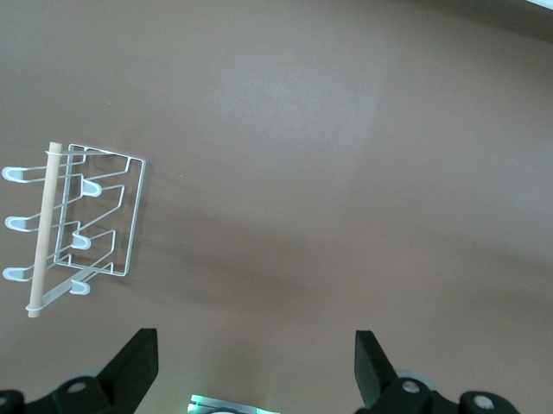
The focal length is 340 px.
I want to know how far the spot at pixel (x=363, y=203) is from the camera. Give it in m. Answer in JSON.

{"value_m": 0.645}

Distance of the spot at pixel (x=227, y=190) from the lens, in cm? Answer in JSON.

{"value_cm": 62.6}

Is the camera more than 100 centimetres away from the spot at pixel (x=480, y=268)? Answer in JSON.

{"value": false}

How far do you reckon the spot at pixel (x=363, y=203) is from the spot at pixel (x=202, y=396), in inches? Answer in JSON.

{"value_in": 20.6}

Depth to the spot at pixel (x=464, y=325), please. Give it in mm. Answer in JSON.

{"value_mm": 705}

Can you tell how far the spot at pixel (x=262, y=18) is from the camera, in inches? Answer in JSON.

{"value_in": 22.6}

